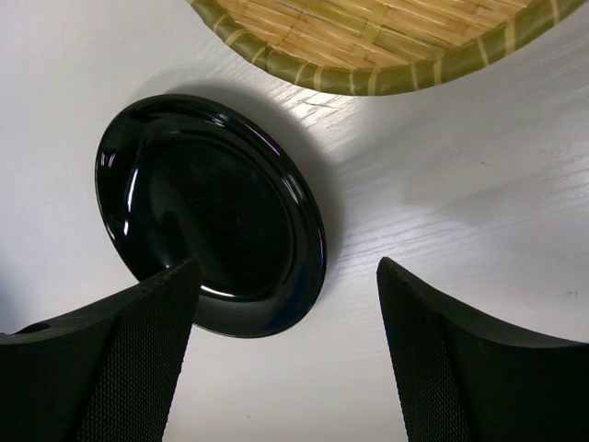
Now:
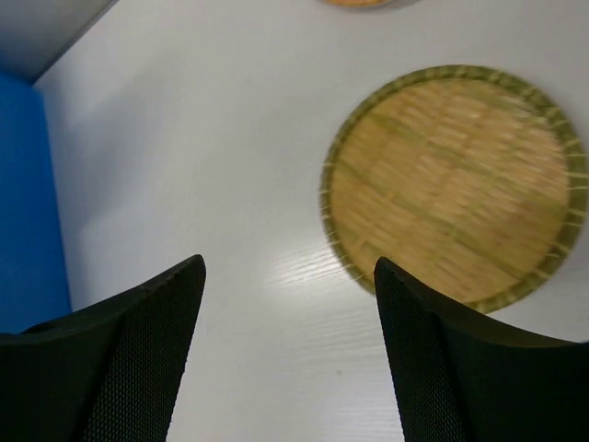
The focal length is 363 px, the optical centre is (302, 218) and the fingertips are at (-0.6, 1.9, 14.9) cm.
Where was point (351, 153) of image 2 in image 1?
out of view
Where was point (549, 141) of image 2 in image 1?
out of view
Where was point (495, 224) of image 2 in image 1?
out of view
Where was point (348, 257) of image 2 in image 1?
[230, 19]
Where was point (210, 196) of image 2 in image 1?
out of view
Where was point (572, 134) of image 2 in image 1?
out of view
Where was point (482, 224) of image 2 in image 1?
out of view
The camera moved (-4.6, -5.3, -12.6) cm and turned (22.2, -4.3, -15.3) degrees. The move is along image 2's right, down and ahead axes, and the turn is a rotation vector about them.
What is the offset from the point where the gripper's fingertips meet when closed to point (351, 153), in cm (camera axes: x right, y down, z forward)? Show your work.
Match in image 1: out of view, so can't triangulate
Estimated depth ≈ 29.1 cm
Right of the camera = (x − centre x) × depth ÷ focal length = (351 − 302) × 29.1 ÷ 363 = 3.9 cm
Down from the camera = (y − centre y) × depth ÷ focal length = (153 − 218) × 29.1 ÷ 363 = -5.2 cm
From the fingertips = (right, down, depth) − fingertips = (3.9, -5.2, 29.1) − (-0.6, 1.9, 14.9) = (4.5, -7.1, 14.2) cm
Would closing now pinch that exact spot? no
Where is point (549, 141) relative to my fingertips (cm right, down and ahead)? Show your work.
Match in image 1: out of view, so can't triangulate
Estimated depth ≈ 22.5 cm
Right of the camera ≈ 15.6 cm
Down from the camera ≈ -4.8 cm
From the fingertips = (right, down, depth) − fingertips = (15.6, -4.8, 22.5) − (-0.6, 1.9, 14.9) = (16.2, -6.7, 7.6) cm
Would closing now pinch that exact spot? no
